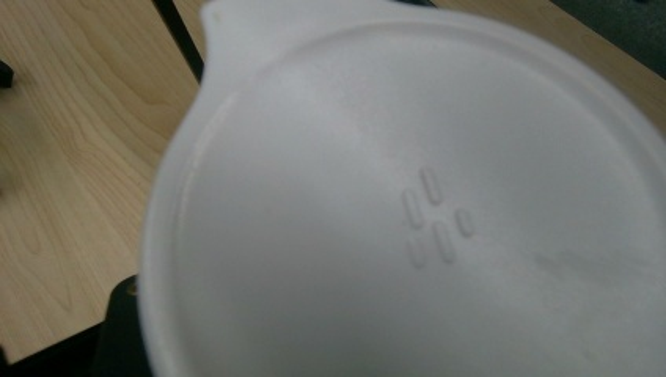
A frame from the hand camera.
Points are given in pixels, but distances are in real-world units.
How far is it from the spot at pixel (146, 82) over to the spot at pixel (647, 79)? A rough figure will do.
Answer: Roughly 0.47 m in a straight line.
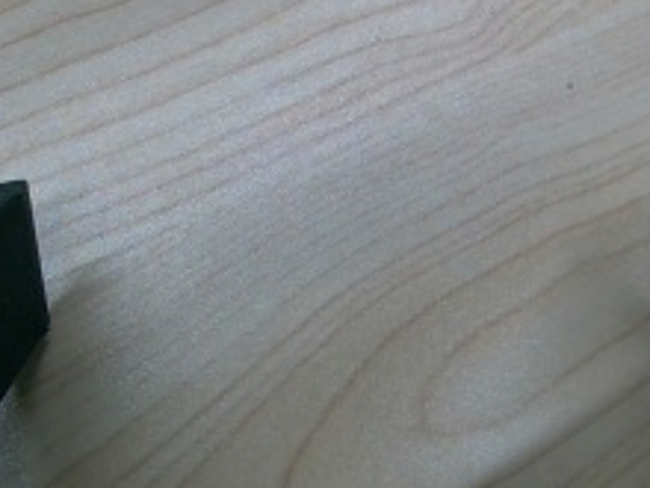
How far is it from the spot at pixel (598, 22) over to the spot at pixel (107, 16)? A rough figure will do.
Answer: Roughly 0.12 m in a straight line.
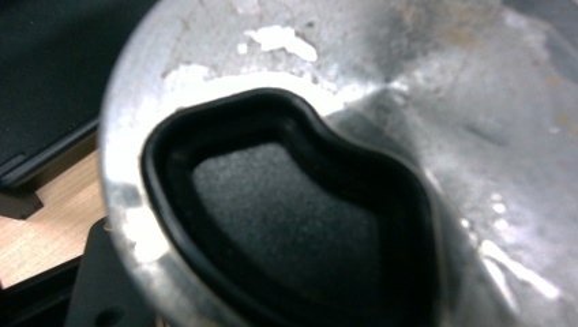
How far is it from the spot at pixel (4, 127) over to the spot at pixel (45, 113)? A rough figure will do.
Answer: Roughly 0.02 m in a straight line.
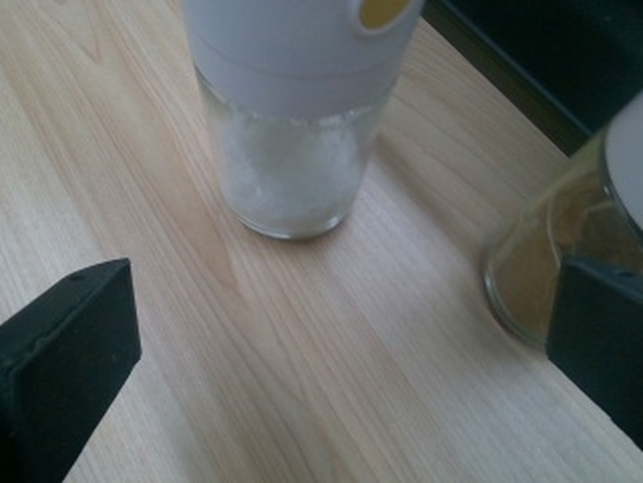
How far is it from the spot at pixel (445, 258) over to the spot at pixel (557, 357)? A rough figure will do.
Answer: Roughly 0.11 m in a straight line.
